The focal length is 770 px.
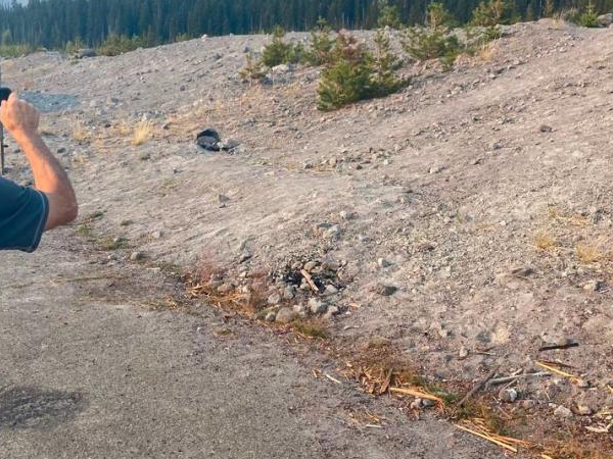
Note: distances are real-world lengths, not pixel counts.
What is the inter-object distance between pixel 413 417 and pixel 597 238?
260 cm

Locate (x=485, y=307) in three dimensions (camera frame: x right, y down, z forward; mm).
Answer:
(1232, 538, 5433)

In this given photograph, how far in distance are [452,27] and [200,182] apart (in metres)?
11.9

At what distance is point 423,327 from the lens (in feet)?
17.6

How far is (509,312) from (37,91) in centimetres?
2007

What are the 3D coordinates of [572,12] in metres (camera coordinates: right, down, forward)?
(7.60, -6.23, 22.61)

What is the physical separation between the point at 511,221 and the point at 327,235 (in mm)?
1576

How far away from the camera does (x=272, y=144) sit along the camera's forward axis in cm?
1197

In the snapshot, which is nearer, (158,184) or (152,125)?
(158,184)

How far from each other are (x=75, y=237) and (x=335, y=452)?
5574 millimetres

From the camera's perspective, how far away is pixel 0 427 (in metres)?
4.05

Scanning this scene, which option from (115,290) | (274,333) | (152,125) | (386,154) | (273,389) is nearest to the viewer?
(273,389)

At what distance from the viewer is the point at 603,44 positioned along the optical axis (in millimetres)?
12801

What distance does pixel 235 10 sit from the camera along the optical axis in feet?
237

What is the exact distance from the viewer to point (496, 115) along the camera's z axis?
1060 cm

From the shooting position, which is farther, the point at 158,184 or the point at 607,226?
the point at 158,184

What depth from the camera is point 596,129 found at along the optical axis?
8.60m

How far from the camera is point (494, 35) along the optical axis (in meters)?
15.2

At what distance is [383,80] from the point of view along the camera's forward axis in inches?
536

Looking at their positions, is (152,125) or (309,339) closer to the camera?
(309,339)

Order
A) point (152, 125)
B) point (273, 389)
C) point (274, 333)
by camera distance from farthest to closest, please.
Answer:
point (152, 125) → point (274, 333) → point (273, 389)

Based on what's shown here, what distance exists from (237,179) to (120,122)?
7510 millimetres

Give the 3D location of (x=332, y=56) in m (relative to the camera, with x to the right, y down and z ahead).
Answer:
(0.53, -3.60, 16.07)
